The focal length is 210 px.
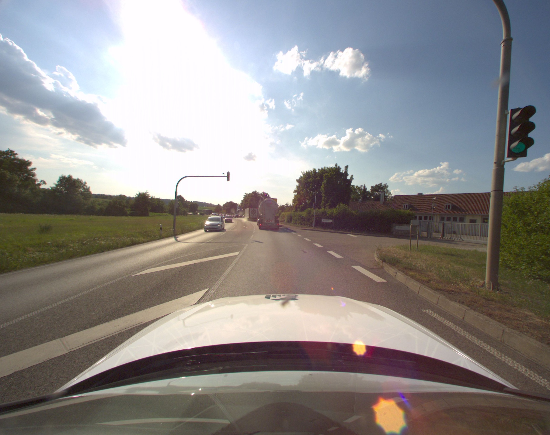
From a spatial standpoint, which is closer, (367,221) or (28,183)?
(367,221)

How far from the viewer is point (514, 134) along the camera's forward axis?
3723mm

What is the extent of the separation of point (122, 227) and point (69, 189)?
47665 mm

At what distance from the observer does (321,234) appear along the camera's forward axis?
19.5 m

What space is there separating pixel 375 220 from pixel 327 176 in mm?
10133

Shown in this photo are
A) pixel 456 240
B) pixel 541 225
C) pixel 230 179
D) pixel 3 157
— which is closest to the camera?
pixel 541 225

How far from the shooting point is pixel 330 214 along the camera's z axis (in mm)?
27037

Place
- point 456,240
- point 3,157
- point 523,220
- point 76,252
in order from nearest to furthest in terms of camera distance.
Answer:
1. point 523,220
2. point 76,252
3. point 456,240
4. point 3,157

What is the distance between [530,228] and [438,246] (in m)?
8.70

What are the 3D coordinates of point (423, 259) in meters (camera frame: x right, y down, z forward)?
(4.72, 1.38, 6.72)

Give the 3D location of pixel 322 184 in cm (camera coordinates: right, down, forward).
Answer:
(685, -484, 3225)

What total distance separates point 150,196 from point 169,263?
85.1 metres

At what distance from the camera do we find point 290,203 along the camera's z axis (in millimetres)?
50395

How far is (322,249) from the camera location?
9.91m

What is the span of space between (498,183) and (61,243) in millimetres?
15084

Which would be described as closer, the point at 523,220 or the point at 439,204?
the point at 523,220

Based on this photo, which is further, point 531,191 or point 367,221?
point 367,221

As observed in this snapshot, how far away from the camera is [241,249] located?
9.83 meters

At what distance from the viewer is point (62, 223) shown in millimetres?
16819

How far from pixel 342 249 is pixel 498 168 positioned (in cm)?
648

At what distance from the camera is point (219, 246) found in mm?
10938

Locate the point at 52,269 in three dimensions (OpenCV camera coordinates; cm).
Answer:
(-705, 163, 640)

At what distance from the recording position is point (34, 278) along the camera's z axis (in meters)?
5.41
